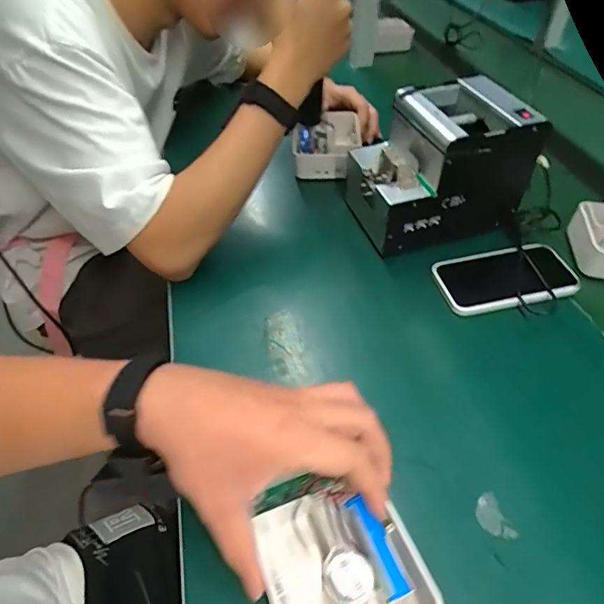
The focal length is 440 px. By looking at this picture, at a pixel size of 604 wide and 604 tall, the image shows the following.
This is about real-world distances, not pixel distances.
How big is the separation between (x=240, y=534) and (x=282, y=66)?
445 mm

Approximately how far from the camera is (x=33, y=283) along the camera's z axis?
670 mm

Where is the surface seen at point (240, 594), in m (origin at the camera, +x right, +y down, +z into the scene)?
(-0.046, 0.219, 0.328)

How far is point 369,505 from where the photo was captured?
29.3cm

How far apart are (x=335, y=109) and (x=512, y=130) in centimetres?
32.3

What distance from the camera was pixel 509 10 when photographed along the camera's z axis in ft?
4.264

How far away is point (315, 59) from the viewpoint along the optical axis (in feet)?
1.619

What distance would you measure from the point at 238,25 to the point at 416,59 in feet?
1.891

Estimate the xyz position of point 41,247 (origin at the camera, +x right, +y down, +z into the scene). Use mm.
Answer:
(-391, -82, 660)

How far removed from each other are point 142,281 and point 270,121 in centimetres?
32.1

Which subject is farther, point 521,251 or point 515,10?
point 515,10

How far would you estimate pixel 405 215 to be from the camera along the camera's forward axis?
0.495 meters

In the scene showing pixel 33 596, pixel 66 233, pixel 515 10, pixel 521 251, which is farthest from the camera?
pixel 515 10

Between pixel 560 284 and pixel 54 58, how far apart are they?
0.567m

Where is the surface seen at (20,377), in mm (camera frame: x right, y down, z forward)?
(-210, 56, 327)

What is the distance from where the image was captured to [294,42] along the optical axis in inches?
18.01

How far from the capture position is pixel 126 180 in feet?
1.479

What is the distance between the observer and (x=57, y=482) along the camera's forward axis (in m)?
1.096

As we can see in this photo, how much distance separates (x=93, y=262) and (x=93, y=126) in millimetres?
252

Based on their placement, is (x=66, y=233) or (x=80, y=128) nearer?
(x=80, y=128)

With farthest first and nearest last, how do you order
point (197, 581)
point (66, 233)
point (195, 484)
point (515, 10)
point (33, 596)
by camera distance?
point (515, 10)
point (66, 233)
point (33, 596)
point (197, 581)
point (195, 484)

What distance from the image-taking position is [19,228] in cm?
62.2

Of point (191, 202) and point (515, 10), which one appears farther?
point (515, 10)
